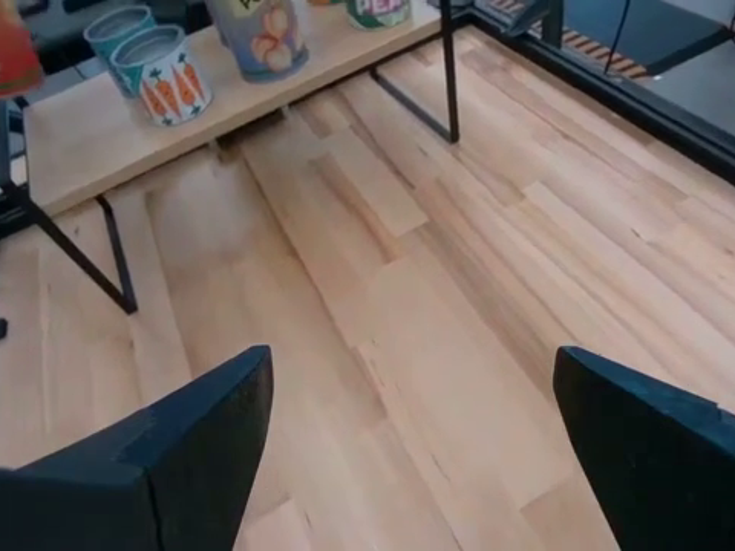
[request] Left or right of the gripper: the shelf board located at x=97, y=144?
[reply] left
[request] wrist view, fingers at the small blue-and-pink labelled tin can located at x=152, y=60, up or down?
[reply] up
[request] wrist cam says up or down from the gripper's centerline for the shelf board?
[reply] up
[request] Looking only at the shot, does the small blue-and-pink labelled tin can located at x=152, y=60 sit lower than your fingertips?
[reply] no
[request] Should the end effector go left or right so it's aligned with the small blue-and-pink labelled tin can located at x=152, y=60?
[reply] left
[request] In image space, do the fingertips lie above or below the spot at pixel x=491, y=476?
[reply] above
